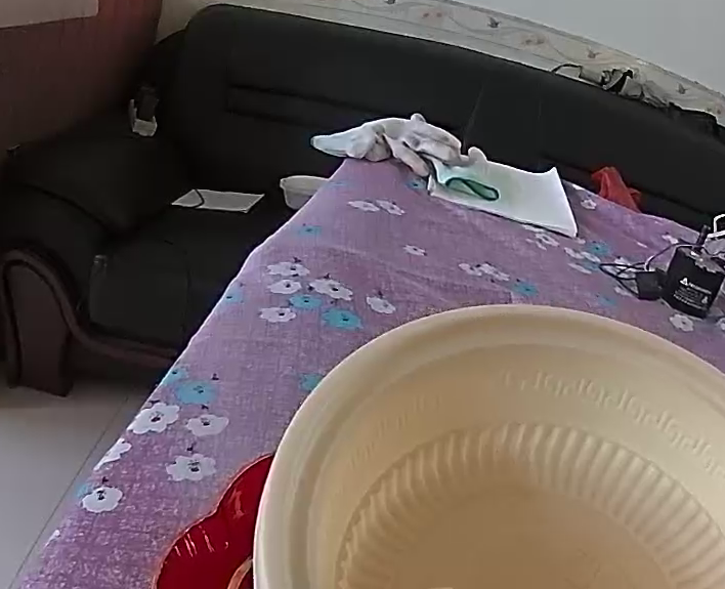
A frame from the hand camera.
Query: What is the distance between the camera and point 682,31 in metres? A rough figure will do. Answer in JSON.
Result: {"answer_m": 1.6}
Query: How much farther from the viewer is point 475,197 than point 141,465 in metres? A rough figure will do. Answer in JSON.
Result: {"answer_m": 0.4}
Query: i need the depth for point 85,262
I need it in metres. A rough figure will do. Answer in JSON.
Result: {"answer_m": 1.2}
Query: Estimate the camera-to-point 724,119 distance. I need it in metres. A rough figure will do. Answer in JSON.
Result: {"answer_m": 1.7}
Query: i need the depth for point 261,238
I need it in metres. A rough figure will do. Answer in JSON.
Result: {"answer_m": 1.3}
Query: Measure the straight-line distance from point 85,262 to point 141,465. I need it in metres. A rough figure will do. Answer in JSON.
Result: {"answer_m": 1.1}
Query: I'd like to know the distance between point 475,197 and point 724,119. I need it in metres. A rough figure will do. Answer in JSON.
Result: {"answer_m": 1.5}
